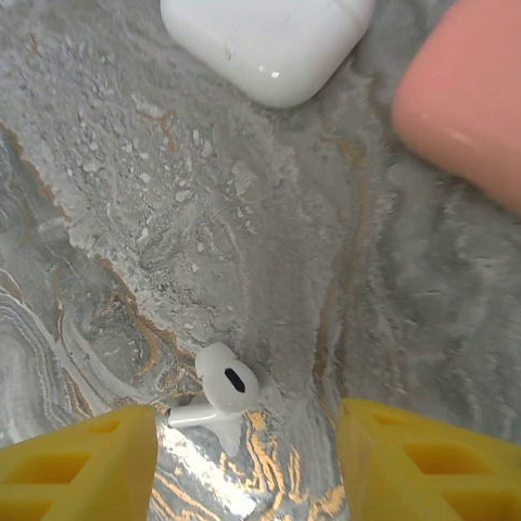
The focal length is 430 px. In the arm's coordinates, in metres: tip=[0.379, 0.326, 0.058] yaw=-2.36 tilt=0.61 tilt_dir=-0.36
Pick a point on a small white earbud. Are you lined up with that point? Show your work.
Small white earbud: at (229, 382)
Spot straight below the gripper: (280, 388)
Offset right in the image: about -0.011 m
Offset up in the image: about 0.003 m
Image right, in the arm's axes = (cos(yaw), sin(yaw)) = (cos(-2.36), sin(-2.36)) = (-0.710, -0.704)
Image up, in the arm's axes = (-sin(yaw), cos(yaw)) = (0.704, -0.710)
Move = offset right * image right + offset up * image up = -0.011 * (-0.710, -0.704) + 0.003 * (0.704, -0.710) = (0.010, 0.006) m
Target = tip + move = (0.379, 0.326) + (0.010, 0.006) = (0.389, 0.332) m
Distance to move = sqrt(0.010^2 + 0.006^2) = 0.012 m
Lined up (within 0.02 m)? 0.012 < 0.02, so yes
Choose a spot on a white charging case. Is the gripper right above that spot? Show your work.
White charging case: at (279, 49)
Spot straight below the gripper: (280, 388)
Offset right in the image: about 0.007 m
Offset up in the image: about 0.093 m
Image right, in the arm's axes = (cos(yaw), sin(yaw)) = (cos(-2.36), sin(-2.36)) = (-0.710, -0.704)
Image up, in the arm's axes = (-sin(yaw), cos(yaw)) = (0.704, -0.710)
Move = offset right * image right + offset up * image up = 0.007 * (-0.710, -0.704) + 0.093 * (0.704, -0.710) = (0.061, -0.071) m
Target = tip + move = (0.379, 0.326) + (0.061, -0.071) = (0.440, 0.255) m
Distance to move = sqrt(0.061^2 + (-0.071)^2) = 0.094 m
Lined up (within 0.02 m)? 0.094 >= 0.02, so no
